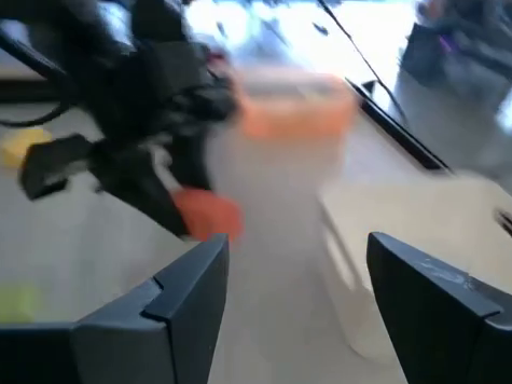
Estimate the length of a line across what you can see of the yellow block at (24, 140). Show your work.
Real size: about 6.6 cm
Edges: (0, 162), (40, 127)
Size in pixels = sqrt((40 - 0)^2 + (162 - 127)^2) = 53 px
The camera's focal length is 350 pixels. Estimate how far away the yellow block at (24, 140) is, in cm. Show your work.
Distance from the camera = focal length * real size / size in pixels = 350 * 6.6 / 53 = 43.6 cm
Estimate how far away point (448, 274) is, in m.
0.08
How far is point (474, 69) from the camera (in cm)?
324.1
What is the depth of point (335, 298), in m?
0.30
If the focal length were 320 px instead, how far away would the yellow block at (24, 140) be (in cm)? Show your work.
Distance from the camera = focal length * real size / size in pixels = 320 * 6.6 / 53 = 39.8 cm
